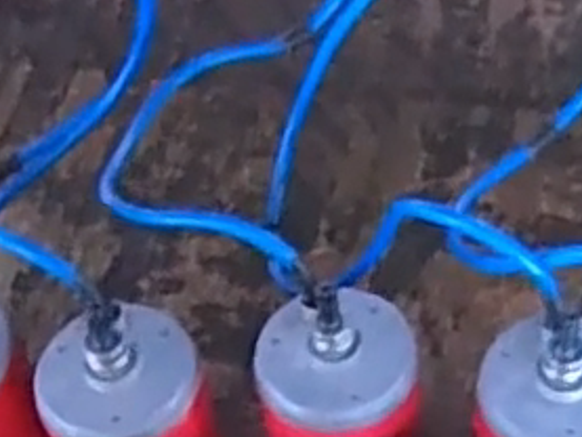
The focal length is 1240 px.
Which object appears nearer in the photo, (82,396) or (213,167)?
(82,396)

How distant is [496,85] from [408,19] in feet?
0.315

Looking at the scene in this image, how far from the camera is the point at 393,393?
1.842 ft

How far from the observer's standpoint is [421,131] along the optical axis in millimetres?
884

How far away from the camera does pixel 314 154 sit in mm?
875

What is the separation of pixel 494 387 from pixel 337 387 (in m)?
0.071

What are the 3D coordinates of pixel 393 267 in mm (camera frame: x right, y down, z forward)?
(66, 32, 793)

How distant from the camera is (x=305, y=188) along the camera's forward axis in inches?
33.66

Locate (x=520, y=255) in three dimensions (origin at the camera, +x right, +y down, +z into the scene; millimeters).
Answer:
(103, 16, 551)

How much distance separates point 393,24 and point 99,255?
0.297 metres

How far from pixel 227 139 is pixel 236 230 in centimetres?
33.4

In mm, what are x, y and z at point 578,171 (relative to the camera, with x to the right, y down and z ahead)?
(197, -32, 841)

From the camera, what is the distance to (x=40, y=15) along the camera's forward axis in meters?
0.989

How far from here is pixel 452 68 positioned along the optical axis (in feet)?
3.035

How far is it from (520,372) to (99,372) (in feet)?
0.627

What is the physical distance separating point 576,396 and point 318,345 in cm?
11.9

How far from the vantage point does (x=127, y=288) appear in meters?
0.820

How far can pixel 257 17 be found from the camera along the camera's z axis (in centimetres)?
99.4

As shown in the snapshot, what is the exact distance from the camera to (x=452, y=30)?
0.950 metres

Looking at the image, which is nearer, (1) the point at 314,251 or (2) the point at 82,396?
(2) the point at 82,396
